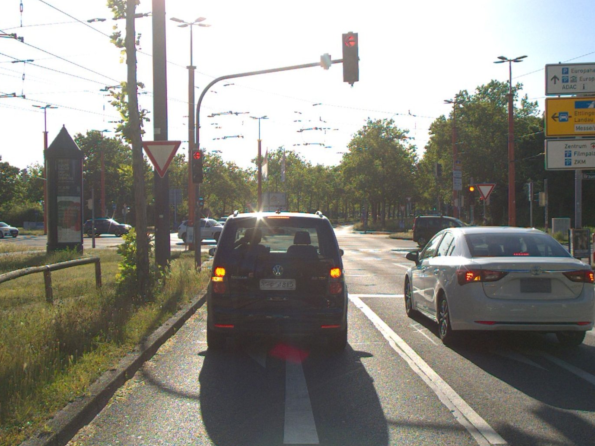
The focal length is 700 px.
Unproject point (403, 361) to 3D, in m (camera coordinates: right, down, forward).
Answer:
(1.17, 1.45, 7.73)

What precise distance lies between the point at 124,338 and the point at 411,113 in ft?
92.7

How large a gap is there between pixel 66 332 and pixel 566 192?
68.5 meters

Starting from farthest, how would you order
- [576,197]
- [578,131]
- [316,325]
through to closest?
[576,197] → [578,131] → [316,325]

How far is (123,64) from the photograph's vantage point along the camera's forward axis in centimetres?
1242

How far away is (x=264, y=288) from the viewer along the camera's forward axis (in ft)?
26.2

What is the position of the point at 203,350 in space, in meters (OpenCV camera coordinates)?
(-1.11, 1.45, 8.25)

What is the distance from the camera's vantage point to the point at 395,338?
923 cm

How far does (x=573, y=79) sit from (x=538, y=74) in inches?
43.0

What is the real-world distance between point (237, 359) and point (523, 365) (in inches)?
124

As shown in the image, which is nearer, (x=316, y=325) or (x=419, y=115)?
(x=316, y=325)

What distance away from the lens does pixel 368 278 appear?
19479 millimetres

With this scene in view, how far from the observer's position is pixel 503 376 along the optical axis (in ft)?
23.7

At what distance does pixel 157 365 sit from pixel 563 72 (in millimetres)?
19121

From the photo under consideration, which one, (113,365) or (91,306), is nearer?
(113,365)

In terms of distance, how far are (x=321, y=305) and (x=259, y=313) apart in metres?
0.72

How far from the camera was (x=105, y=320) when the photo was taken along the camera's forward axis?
869 cm

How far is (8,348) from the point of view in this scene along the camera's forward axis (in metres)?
6.76

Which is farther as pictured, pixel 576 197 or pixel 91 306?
pixel 576 197

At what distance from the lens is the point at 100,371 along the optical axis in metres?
6.36

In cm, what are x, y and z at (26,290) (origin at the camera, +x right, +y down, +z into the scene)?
(-566, 134, 1449)

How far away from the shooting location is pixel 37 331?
7752mm

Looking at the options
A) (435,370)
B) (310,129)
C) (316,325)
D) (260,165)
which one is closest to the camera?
(435,370)
